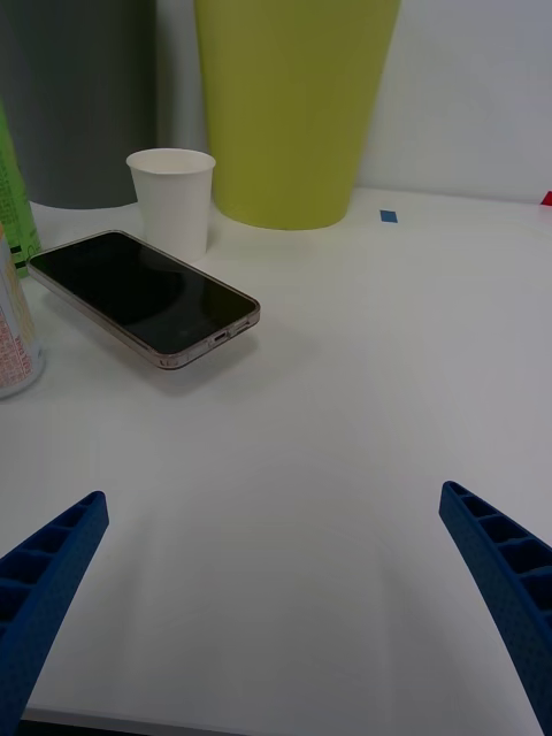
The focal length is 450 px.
By my estimate, point (115, 620) is 17 centimetres from the camera.
In this image, the depth of the phone at (144, 293) is roughly 29 centimetres.
From where the picture was taken, point (92, 29) is about 39 centimetres away.
The 3D distance between the phone at (144, 293) and the cup at (170, 198) comes to 11 centimetres.
The direct distance between point (243, 236) and point (67, 115) works out to 20 centimetres.
Seen from the camera, the cup at (170, 198) lies at a depth of 36 centimetres.
